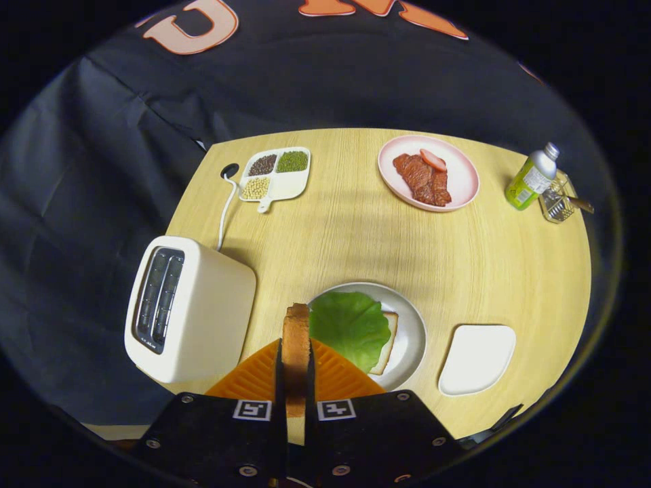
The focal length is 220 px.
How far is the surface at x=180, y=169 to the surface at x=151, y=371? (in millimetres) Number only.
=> 922
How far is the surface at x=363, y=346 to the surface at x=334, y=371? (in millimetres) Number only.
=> 204
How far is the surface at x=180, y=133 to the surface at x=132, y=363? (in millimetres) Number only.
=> 1150
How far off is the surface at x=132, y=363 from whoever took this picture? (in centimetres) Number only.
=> 52.7
